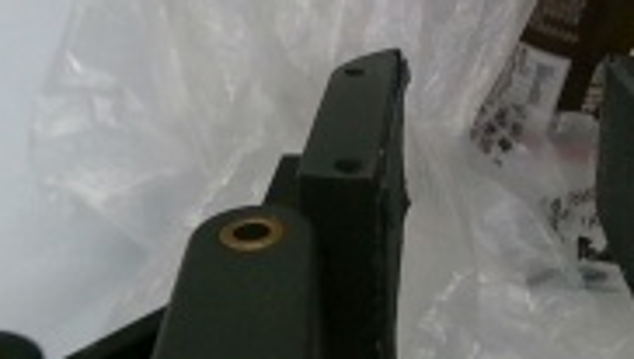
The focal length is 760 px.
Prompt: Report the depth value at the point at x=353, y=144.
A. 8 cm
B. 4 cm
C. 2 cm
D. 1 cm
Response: A

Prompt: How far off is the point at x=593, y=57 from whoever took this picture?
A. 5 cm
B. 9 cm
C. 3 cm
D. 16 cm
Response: D

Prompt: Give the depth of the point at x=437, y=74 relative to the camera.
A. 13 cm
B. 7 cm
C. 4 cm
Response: A

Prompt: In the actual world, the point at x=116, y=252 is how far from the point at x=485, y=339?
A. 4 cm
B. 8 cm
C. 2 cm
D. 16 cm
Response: B

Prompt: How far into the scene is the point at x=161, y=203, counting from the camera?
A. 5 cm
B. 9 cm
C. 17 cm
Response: C

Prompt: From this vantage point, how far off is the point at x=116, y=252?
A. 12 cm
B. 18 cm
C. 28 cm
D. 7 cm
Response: B

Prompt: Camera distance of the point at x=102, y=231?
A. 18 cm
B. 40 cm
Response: A

